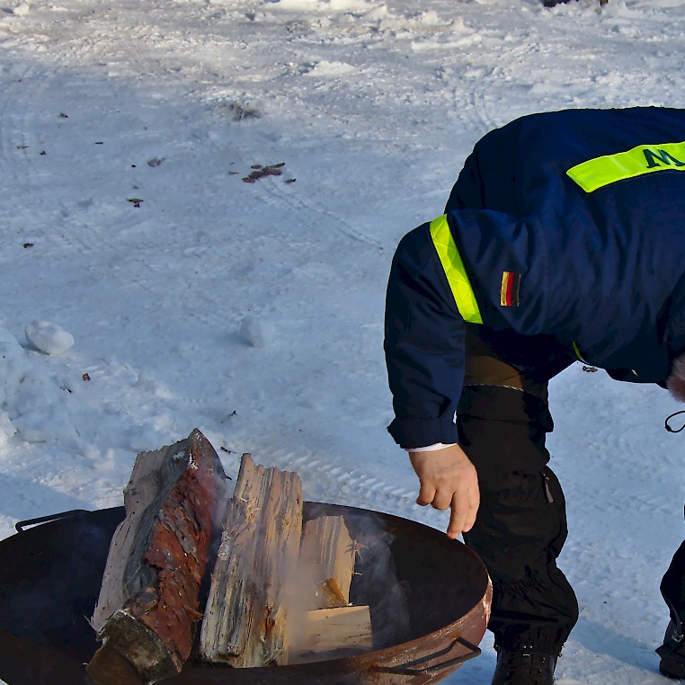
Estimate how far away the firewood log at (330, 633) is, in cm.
235.7
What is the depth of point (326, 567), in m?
2.50
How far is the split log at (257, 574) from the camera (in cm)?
236.5
